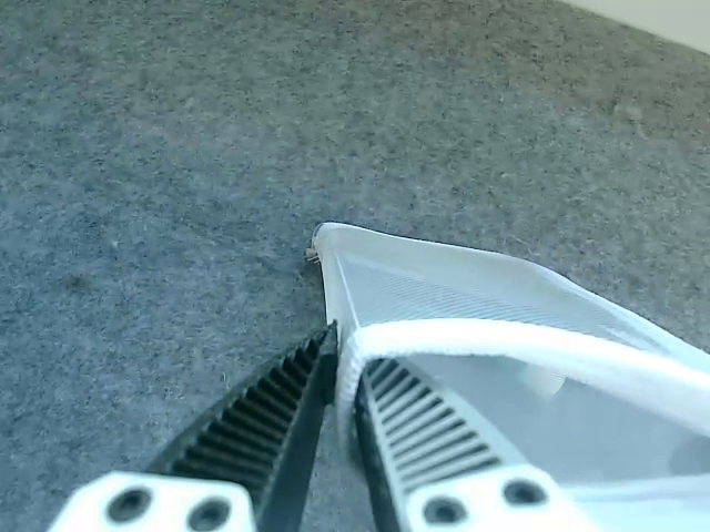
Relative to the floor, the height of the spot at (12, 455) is 0.0 cm.
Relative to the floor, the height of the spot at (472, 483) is 20.3 cm.
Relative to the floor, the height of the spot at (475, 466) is 19.7 cm.
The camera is 28.4 cm above the floor.
